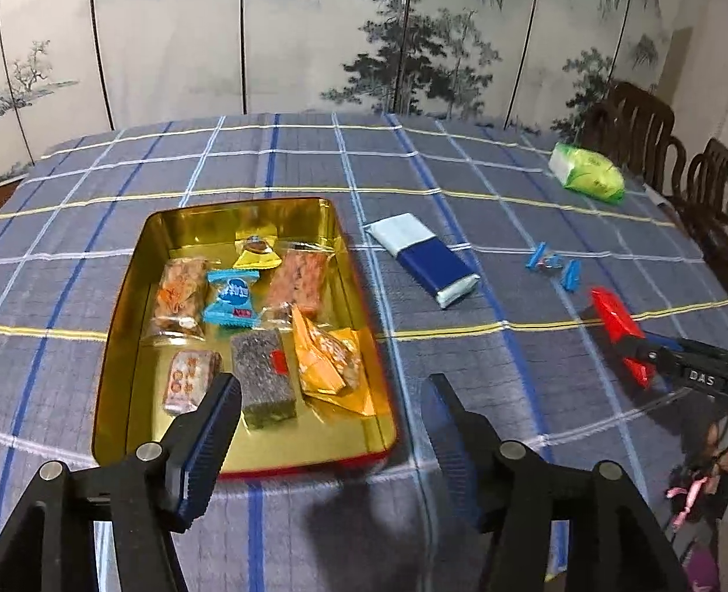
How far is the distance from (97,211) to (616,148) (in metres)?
1.640

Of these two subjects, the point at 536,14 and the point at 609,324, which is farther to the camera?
the point at 536,14

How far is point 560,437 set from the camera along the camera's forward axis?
23.9cm

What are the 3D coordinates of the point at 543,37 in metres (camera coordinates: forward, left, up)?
(0.955, -0.697, 0.941)

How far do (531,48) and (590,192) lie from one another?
89.0 centimetres

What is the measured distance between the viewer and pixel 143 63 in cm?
80.2

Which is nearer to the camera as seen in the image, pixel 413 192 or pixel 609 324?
pixel 609 324

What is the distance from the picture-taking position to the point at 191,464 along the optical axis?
6.8 cm

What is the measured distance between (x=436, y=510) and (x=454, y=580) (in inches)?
2.00

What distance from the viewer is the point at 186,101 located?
0.948 metres

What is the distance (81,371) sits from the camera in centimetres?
22.0

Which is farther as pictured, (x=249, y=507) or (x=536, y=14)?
(x=536, y=14)

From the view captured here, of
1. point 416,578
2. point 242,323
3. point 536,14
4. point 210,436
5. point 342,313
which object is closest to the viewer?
point 210,436

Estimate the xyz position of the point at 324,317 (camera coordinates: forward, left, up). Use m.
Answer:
(0.289, 0.032, -0.017)

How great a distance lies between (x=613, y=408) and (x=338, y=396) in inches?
9.92

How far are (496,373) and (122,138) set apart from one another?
0.698 m

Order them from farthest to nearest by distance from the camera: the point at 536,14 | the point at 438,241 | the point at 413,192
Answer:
the point at 536,14, the point at 413,192, the point at 438,241

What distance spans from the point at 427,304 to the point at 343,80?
3.198ft

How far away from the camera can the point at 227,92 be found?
96.1cm

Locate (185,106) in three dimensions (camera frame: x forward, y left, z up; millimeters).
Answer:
(958, 575, 626)

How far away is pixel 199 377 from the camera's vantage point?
215 mm

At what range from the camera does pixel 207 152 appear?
0.473 m

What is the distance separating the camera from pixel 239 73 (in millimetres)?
923
